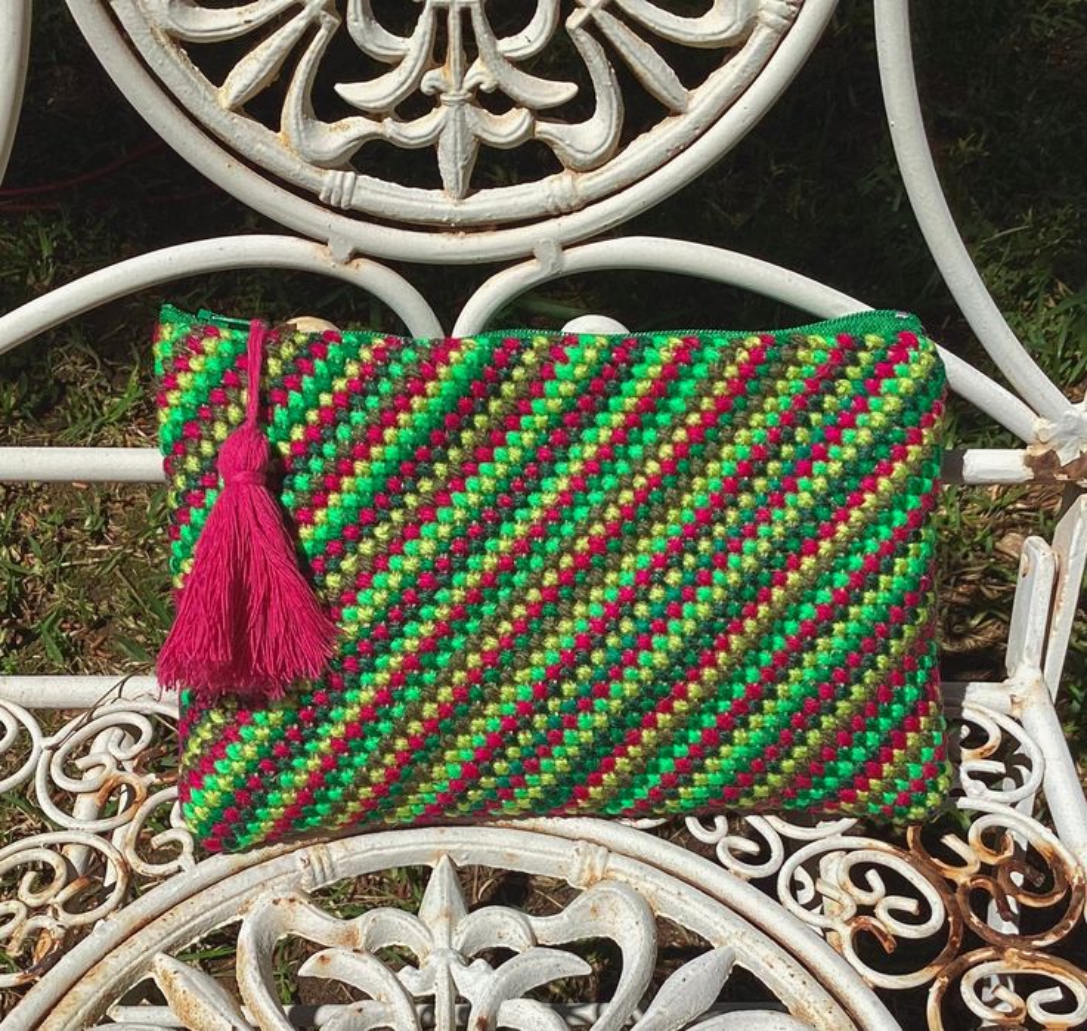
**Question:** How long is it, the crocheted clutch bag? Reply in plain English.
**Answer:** It measures roughly 236 mm.

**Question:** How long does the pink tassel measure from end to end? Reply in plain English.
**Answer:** around 113 mm

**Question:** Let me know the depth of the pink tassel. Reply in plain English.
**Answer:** That's 577 mm.

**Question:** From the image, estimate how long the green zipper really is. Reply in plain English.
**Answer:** Best guess, 241 mm.

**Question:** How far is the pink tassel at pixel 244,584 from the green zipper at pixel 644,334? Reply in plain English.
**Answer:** Just about 146 mm.

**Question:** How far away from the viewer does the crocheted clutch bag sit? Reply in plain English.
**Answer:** About 593 mm from the camera.

